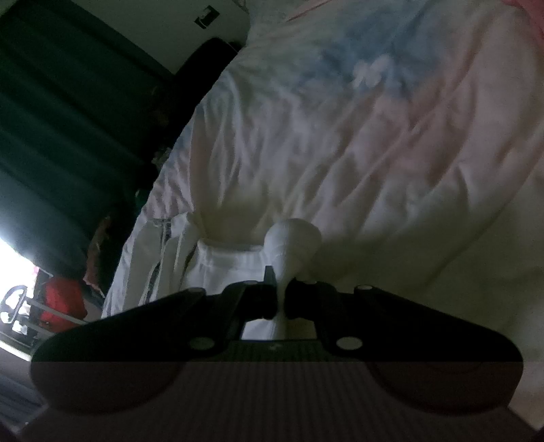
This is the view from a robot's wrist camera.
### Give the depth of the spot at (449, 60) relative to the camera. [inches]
Roughly 7.2 inches

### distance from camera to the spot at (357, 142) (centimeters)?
Roughly 23.4 centimeters

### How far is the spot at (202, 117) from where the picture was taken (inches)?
Roughly 23.4 inches

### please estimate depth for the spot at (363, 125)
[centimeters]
Roughly 23.7 centimeters

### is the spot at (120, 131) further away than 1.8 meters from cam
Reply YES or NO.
NO

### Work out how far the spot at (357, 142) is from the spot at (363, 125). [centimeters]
Roughly 2.2 centimeters

